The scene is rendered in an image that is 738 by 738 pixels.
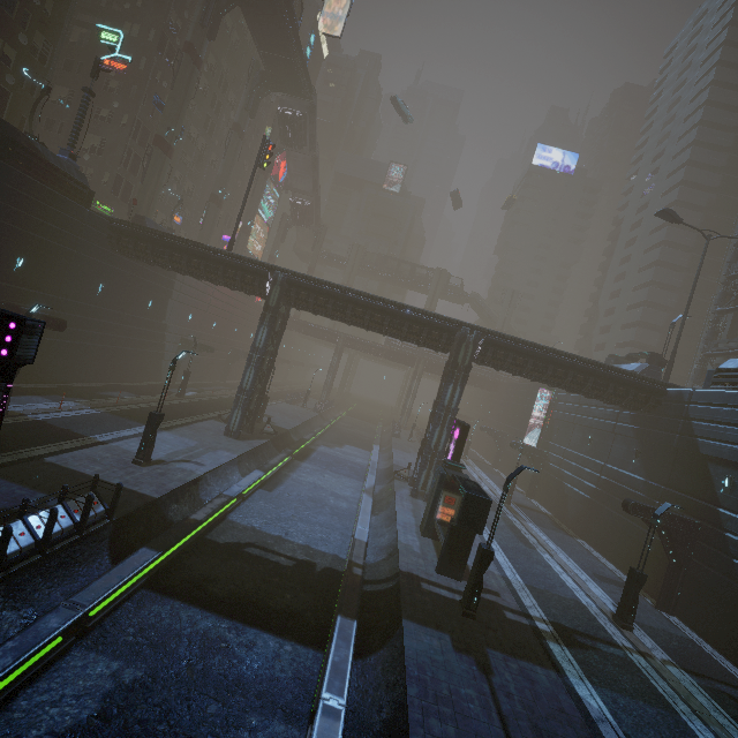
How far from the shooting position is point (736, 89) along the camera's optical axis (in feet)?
174

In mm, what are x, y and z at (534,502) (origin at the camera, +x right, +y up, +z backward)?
(15934, -12825, -35531)

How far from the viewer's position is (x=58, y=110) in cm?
3519

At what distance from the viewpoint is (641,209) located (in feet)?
200

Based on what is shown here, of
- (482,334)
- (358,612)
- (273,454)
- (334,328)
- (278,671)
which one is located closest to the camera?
(278,671)

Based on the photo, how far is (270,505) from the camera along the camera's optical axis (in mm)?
19578

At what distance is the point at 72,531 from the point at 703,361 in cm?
4924

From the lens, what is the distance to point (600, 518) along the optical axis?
1045 inches

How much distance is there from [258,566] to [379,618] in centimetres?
488

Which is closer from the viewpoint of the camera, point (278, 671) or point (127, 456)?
point (278, 671)

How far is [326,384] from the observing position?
60531mm

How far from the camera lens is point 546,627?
13.9m

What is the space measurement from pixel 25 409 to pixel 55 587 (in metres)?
14.0

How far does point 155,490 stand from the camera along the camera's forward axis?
49.5 feet

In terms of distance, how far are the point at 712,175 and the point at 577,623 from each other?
6652 cm

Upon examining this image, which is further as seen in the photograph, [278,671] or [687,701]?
[687,701]

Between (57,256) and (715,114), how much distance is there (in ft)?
263

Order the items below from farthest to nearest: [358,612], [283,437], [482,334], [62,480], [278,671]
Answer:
[283,437]
[482,334]
[62,480]
[358,612]
[278,671]

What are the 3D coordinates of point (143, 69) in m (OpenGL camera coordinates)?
(-22.24, 29.52, -36.41)

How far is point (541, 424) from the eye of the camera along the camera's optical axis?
1592 inches

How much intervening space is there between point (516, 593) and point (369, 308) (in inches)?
693

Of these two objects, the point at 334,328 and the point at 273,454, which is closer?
the point at 273,454

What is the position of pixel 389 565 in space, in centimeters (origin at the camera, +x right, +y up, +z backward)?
(87, -849, -1593)
